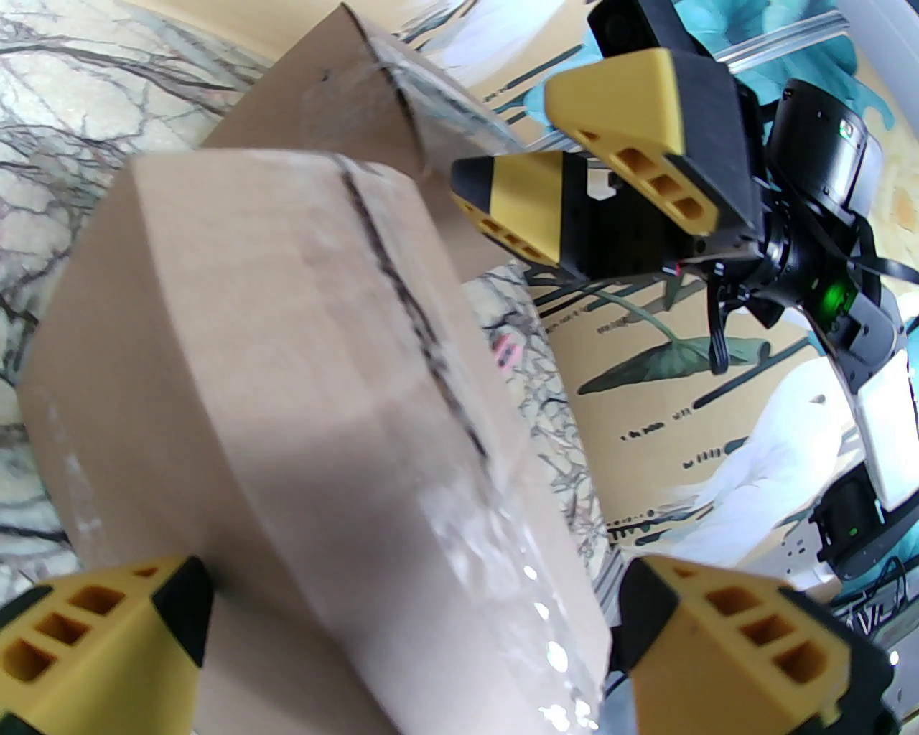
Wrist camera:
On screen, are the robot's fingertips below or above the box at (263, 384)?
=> Below.
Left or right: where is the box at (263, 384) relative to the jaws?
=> Left.
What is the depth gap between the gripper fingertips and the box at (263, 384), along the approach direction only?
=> Approximately 1.9 cm.
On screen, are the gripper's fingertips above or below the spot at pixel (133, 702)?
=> Above.
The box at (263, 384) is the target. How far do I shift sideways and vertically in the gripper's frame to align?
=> Left by 2.5 cm; up by 3.5 cm.
